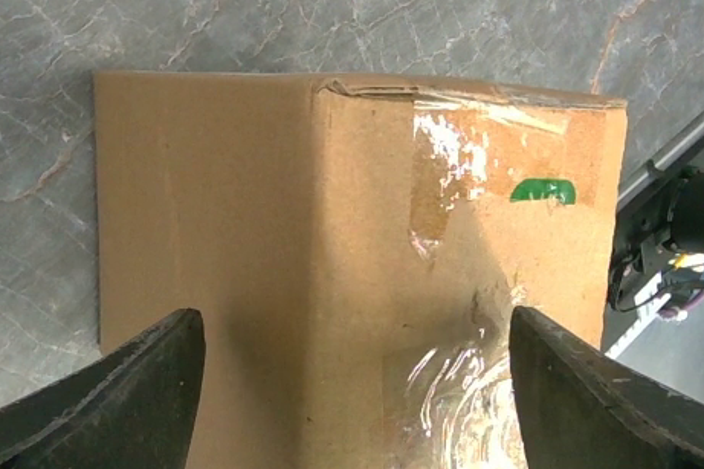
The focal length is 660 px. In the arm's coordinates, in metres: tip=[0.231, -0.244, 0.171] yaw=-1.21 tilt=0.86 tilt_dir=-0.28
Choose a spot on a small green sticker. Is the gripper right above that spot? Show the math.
Small green sticker: pixel (541, 190)
Going straight down, the gripper lands at: (353, 316)
Offset right in the picture ~ 0.041 m
Offset up in the picture ~ 0.027 m
Picture right, in the arm's axes = (cos(yaw), sin(yaw)) = (cos(-1.21), sin(-1.21)) = (0.353, -0.936)
Picture up, in the arm's axes = (-sin(yaw), cos(yaw)) = (0.936, 0.353)
Move = offset right * picture right + offset up * picture up = 0.041 * (0.353, -0.936) + 0.027 * (0.936, 0.353) = (0.040, -0.029) m
New position = tip + move = (0.231, -0.244) + (0.040, -0.029) = (0.271, -0.273) m
Distance to move = sqrt(0.040**2 + (-0.029)**2) = 0.049 m
Lined up (within 0.02 m)? 0.049 >= 0.02, so no
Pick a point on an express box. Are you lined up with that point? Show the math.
Express box: pixel (315, 263)
Going straight down, the gripper lands at: (353, 316)
Offset right in the picture ~ -0.018 m
Offset up in the picture ~ 0.020 m
Picture right, in the arm's axes = (cos(yaw), sin(yaw)) = (cos(-1.21), sin(-1.21)) = (0.353, -0.936)
Picture up, in the arm's axes = (-sin(yaw), cos(yaw)) = (0.936, 0.353)
Move = offset right * picture right + offset up * picture up = -0.018 * (0.353, -0.936) + 0.020 * (0.936, 0.353) = (0.012, 0.024) m
New position = tip + move = (0.231, -0.244) + (0.012, 0.024) = (0.243, -0.220) m
Distance to move = sqrt(0.012**2 + 0.024**2) = 0.027 m
Lined up (within 0.02 m)? 0.027 >= 0.02, so no
